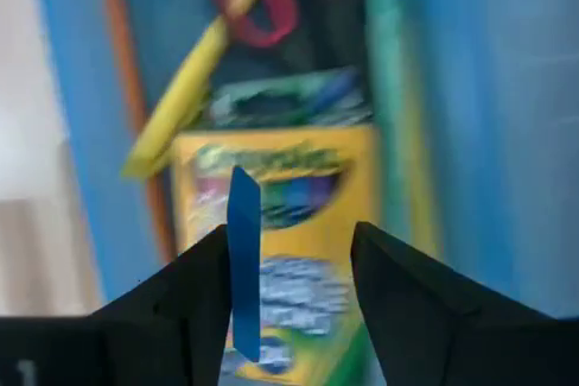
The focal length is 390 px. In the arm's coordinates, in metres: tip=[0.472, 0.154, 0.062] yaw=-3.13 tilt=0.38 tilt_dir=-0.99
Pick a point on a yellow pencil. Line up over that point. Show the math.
Yellow pencil: at (180, 90)
Spot straight below the gripper: (302, 224)
Gap right in the image ~ -0.054 m
Gap up in the image ~ 0.051 m
Image right, in the arm's axes = (cos(yaw), sin(yaw)) = (cos(-3.13), sin(-3.13)) = (-1.000, -0.012)
Image up, in the arm's axes = (-sin(yaw), cos(yaw)) = (0.012, -1.000)
Move = gap right * image right + gap up * image up = -0.054 * (-1.000, -0.012) + 0.051 * (0.012, -1.000) = (0.055, -0.050) m
Target = tip + move = (0.472, 0.154) + (0.055, -0.050) = (0.527, 0.104) m
Length of the move = sqrt(0.055**2 + (-0.050)**2) = 0.074 m
Lined up before moving (within 0.02 m)? 0.074 >= 0.02, so no
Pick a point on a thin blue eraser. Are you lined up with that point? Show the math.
Thin blue eraser: at (245, 257)
Spot straight below the gripper: (302, 224)
Gap right in the image ~ -0.010 m
Gap up in the image ~ -0.001 m
Image right, in the arm's axes = (cos(yaw), sin(yaw)) = (cos(-3.13), sin(-3.13)) = (-1.000, -0.012)
Image up, in the arm's axes = (-sin(yaw), cos(yaw)) = (0.012, -1.000)
Move = gap right * image right + gap up * image up = -0.010 * (-1.000, -0.012) + (-0.001) * (0.012, -1.000) = (0.010, 0.001) m
Target = tip + move = (0.472, 0.154) + (0.010, 0.001) = (0.482, 0.155) m
Length of the move = sqrt(0.010**2 + 0.001**2) = 0.010 m
Lined up (within 0.02 m)? 0.010 < 0.02, so yes
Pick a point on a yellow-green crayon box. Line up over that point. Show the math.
Yellow-green crayon box: at (284, 226)
Spot straight below the gripper: (302, 224)
Gap right in the image ~ -0.007 m
Gap up in the image ~ -0.001 m
Image right, in the arm's axes = (cos(yaw), sin(yaw)) = (cos(-3.13), sin(-3.13)) = (-1.000, -0.012)
Image up, in the arm's axes = (-sin(yaw), cos(yaw)) = (0.012, -1.000)
Move = gap right * image right + gap up * image up = -0.007 * (-1.000, -0.012) + (-0.001) * (0.012, -1.000) = (0.007, 0.001) m
Target = tip + move = (0.472, 0.154) + (0.007, 0.001) = (0.479, 0.155) m
Length of the move = sqrt(0.007**2 + 0.001**2) = 0.007 m
Lined up before moving (within 0.02 m)? 0.007 < 0.02, so yes
